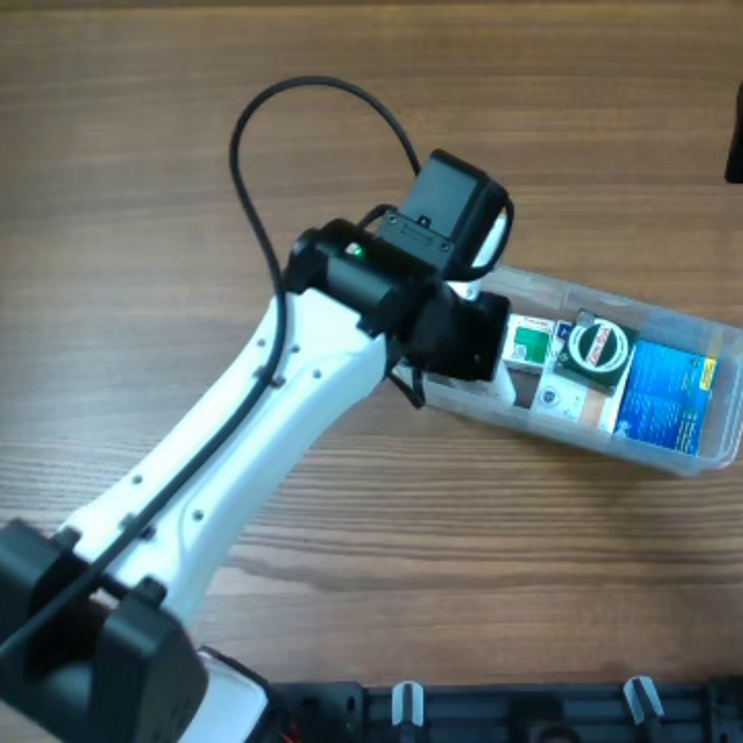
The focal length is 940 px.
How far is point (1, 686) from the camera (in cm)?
44.0
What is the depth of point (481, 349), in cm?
68.2
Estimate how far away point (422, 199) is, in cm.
57.0
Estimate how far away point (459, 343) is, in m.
0.669
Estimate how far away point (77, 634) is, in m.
0.453
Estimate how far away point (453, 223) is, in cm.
56.7
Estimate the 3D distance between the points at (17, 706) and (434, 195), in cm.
34.7
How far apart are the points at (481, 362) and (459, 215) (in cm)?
14.3
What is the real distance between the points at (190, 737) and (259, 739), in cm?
11.6
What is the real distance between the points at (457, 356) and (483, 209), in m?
0.131
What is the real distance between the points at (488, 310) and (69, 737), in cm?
37.9
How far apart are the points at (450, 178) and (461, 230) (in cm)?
3.4
